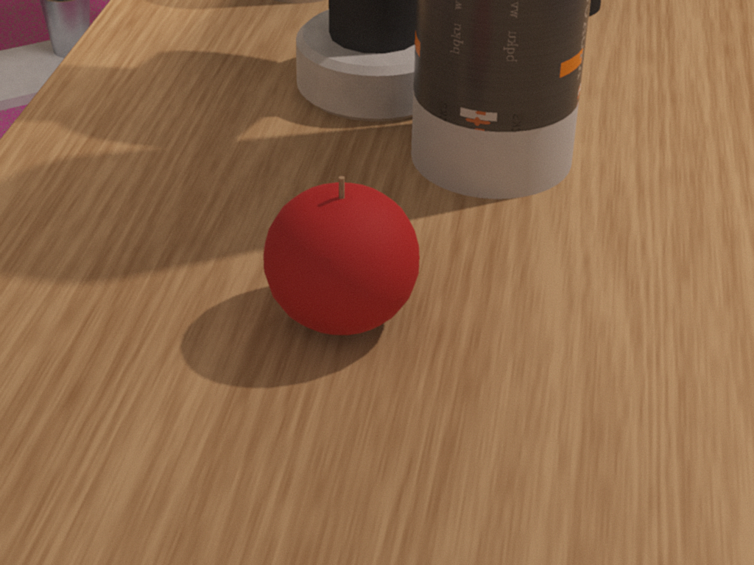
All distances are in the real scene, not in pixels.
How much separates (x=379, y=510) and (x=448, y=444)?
48mm

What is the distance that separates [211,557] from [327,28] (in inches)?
15.15

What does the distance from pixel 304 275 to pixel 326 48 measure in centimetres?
23.5

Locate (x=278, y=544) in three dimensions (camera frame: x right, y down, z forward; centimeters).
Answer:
(-3.7, 9.9, 51.6)

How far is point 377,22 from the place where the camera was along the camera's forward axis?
2.502ft

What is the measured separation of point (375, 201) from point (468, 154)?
4.81 inches

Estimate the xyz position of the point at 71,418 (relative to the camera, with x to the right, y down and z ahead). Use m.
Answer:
(-0.127, 0.057, 0.571)

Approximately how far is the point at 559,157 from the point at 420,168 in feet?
0.245

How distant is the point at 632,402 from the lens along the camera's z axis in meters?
0.585

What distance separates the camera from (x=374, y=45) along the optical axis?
0.771m

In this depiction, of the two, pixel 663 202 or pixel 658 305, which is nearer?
pixel 658 305

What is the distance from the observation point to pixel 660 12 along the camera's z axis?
0.908 meters

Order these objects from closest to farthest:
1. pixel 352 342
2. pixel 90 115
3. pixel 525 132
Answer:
pixel 352 342 < pixel 525 132 < pixel 90 115

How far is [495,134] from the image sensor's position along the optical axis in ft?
2.276

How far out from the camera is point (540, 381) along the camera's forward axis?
0.596 m

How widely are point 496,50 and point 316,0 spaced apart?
27.5cm

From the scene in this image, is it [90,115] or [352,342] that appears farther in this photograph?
[90,115]

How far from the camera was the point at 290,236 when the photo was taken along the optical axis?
58.7 cm

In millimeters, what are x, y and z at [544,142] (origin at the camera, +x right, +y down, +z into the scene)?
(86, -72, 704)

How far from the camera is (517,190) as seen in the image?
715 millimetres

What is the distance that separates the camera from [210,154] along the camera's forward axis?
2.457ft

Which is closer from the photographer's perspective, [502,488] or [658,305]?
[502,488]

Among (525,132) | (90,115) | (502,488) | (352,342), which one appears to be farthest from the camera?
(90,115)
